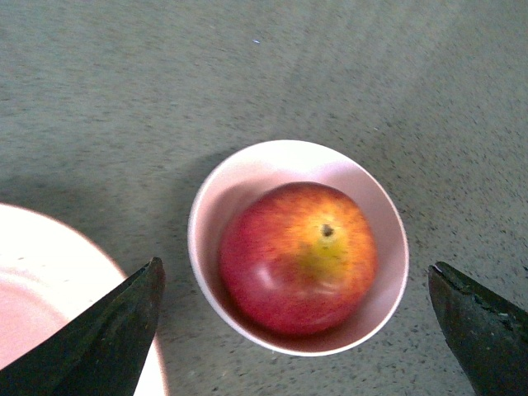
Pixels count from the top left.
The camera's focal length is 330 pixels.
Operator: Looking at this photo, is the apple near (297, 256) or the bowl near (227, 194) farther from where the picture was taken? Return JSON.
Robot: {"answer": "bowl"}
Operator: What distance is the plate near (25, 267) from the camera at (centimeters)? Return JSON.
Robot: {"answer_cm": 17.2}
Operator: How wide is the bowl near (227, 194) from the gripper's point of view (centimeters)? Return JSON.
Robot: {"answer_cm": 11.5}
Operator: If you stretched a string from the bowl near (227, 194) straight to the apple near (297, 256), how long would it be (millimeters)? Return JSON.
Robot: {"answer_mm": 65}
